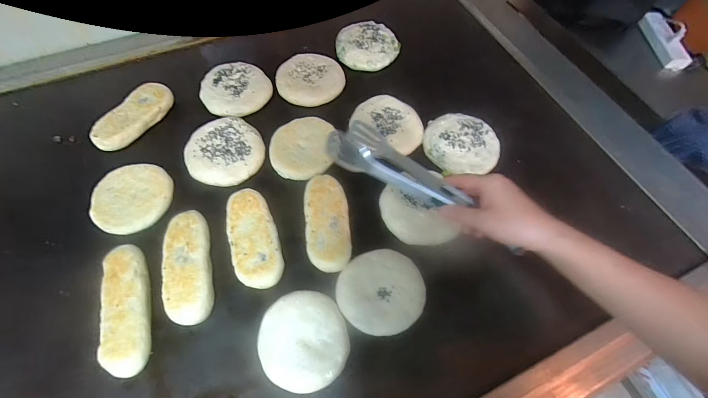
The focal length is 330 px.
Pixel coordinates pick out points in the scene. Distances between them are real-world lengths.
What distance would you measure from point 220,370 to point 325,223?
0.22m

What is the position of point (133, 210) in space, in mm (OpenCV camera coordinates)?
(-320, 16, 480)

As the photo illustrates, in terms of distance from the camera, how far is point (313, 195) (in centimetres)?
49.1

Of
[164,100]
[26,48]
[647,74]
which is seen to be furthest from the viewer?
[647,74]

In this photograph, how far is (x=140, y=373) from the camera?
0.40 m

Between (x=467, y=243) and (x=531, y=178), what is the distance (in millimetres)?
195

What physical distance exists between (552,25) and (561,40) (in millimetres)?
61

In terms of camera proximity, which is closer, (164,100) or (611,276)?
(611,276)

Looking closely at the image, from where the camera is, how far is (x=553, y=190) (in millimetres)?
557

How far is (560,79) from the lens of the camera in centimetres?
67.7

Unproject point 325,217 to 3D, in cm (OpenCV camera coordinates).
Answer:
(-4.1, 2.6, 47.6)

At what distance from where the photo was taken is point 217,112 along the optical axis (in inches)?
23.00

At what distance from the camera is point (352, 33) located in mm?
675

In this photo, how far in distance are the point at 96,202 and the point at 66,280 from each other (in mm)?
111

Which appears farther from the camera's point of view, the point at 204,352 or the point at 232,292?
the point at 232,292

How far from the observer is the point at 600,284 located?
1.075 feet

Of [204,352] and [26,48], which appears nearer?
[204,352]

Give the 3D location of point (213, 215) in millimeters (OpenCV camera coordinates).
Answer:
(-211, 24, 496)

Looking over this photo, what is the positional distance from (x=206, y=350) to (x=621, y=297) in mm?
464

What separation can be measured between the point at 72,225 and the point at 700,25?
62.97 inches

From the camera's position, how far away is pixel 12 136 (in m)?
0.56

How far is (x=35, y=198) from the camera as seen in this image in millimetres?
500

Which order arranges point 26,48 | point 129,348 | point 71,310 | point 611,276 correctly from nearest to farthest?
1. point 611,276
2. point 129,348
3. point 71,310
4. point 26,48
